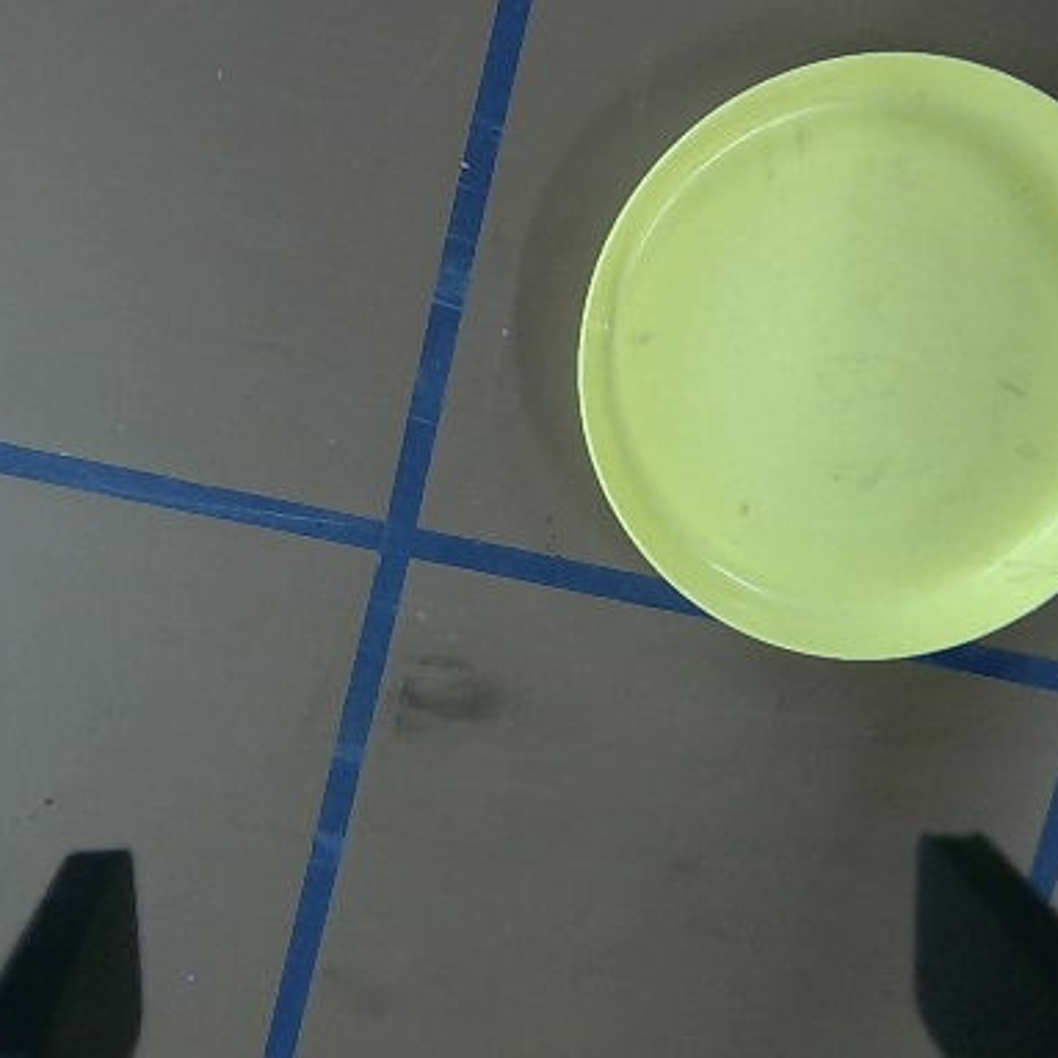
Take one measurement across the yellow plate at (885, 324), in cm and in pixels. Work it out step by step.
True size ≈ 18.4 cm
Edge pixels: (878, 56), (878, 656)
Size in the image = 656 - 56 = 600 px
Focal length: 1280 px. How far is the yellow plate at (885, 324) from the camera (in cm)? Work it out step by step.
Depth = focal length * true size / size in the image = 1280 * 18.4 / 600 = 39.3 cm
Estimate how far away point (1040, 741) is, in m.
0.422
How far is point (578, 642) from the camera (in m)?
0.413
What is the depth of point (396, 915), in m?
0.424
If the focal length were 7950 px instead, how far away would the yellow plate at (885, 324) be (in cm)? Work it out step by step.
Depth = focal length * true size / size in the image = 7950 * 18.4 / 600 = 243.8 cm
